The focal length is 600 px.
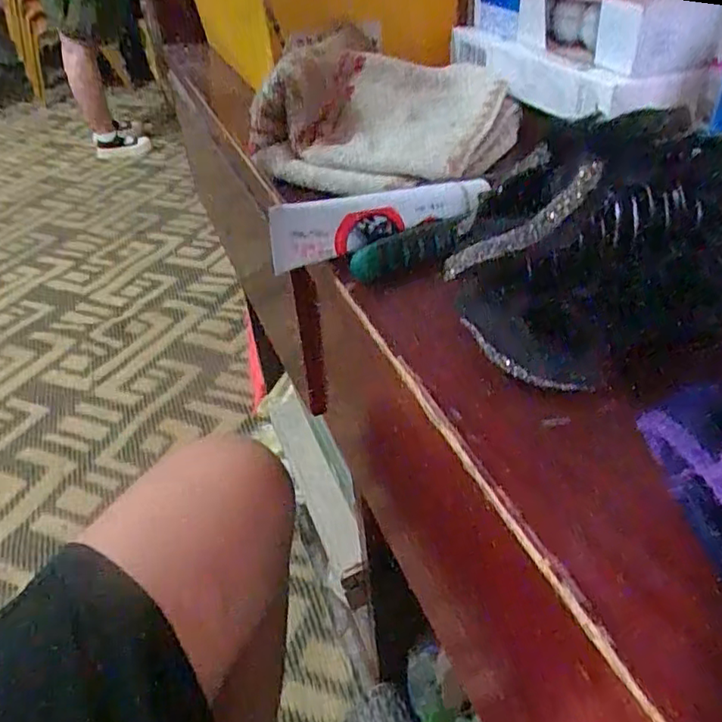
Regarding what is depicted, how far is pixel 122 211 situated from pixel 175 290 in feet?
2.069

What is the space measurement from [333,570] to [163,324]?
0.931 meters

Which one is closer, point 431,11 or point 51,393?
point 431,11

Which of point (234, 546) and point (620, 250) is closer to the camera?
point (620, 250)

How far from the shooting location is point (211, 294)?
1.681m

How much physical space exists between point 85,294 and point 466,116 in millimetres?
1585

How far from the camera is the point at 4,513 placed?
1153 millimetres

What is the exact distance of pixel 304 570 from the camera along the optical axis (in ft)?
3.351

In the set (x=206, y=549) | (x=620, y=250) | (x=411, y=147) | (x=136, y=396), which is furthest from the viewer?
(x=136, y=396)

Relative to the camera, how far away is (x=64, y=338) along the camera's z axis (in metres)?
1.575

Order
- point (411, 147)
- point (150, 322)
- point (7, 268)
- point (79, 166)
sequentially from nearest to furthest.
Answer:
1. point (411, 147)
2. point (150, 322)
3. point (7, 268)
4. point (79, 166)

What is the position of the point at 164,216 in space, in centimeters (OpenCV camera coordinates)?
(-66.4, -49.0, 202.6)

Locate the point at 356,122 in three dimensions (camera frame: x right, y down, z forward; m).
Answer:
(-0.003, -0.160, 0.403)

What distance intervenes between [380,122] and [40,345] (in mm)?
1441

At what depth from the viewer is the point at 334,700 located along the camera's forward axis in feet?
2.868

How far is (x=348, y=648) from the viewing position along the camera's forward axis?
931 mm

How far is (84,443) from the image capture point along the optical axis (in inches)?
50.39

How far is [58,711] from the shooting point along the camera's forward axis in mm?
384

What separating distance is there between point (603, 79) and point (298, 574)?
0.885 m

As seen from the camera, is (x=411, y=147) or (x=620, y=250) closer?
(x=620, y=250)

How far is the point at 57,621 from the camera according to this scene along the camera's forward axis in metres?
0.386

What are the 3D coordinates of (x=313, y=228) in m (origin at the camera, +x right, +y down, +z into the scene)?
(-0.024, -0.066, 0.300)

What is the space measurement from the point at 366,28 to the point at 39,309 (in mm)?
1503
